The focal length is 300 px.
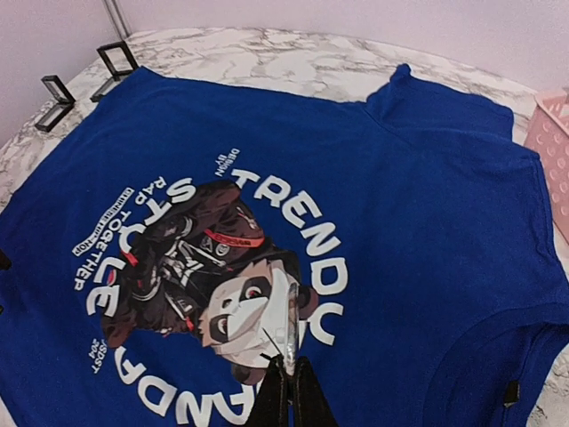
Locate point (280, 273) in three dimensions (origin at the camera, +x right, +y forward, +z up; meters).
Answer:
(-0.004, 0.219, -0.044)

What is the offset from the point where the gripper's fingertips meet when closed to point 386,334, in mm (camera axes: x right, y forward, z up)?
(65, 89, -28)

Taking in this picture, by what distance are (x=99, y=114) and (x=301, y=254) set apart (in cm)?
39.3

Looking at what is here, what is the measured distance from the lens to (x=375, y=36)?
0.411 metres

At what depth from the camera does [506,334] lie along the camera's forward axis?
0.162 m

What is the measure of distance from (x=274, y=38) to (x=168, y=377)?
1.635ft

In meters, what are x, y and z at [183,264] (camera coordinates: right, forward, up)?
(-0.082, 0.233, -0.042)

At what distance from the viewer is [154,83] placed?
0.420 metres

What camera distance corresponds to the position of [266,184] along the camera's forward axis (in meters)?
0.268

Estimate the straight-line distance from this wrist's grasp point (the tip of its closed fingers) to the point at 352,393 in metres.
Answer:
0.101

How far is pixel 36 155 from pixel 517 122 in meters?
0.706

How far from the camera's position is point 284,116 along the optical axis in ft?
1.051

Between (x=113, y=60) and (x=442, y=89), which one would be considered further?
(x=113, y=60)

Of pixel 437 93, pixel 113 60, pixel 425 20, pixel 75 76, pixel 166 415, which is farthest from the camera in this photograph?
pixel 75 76

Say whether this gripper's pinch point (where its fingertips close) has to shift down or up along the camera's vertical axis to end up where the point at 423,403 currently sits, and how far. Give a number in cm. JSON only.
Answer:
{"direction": "down", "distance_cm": 6.7}

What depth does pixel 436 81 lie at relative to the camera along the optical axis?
1.116 feet

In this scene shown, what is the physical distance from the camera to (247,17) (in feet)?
1.600

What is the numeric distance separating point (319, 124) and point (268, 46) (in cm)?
23.2

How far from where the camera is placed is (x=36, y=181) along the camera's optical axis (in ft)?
1.095

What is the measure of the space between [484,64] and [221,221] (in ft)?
1.398

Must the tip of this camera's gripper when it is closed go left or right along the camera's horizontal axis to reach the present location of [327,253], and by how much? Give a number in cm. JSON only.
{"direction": "right", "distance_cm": 3.0}

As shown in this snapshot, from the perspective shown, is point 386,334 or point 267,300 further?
point 267,300

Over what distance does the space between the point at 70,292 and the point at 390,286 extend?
278 mm

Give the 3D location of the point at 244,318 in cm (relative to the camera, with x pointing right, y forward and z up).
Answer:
(-2.9, 20.3, -7.4)

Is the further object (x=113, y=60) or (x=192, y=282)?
(x=113, y=60)

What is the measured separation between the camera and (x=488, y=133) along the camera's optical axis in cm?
24.2

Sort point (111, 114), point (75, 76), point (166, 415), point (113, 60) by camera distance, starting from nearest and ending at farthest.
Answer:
1. point (166, 415)
2. point (111, 114)
3. point (113, 60)
4. point (75, 76)
